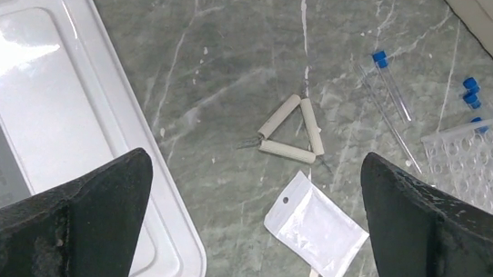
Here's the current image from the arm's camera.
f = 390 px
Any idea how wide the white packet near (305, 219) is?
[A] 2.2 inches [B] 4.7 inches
A

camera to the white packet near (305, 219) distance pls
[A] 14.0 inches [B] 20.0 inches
A

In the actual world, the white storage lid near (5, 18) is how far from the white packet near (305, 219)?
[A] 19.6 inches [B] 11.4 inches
B

